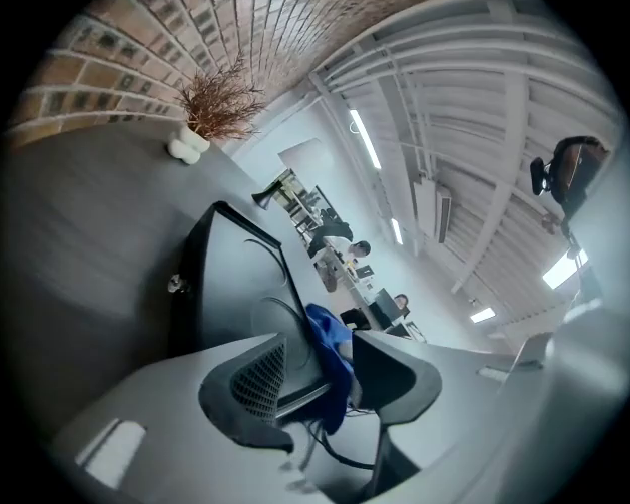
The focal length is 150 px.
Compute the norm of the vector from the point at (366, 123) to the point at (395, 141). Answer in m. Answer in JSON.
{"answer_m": 0.86}
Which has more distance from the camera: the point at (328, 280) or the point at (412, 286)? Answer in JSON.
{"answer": "point at (412, 286)"}
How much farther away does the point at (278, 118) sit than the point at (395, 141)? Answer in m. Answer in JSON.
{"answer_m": 0.43}
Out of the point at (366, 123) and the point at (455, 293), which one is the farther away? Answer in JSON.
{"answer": "point at (455, 293)"}
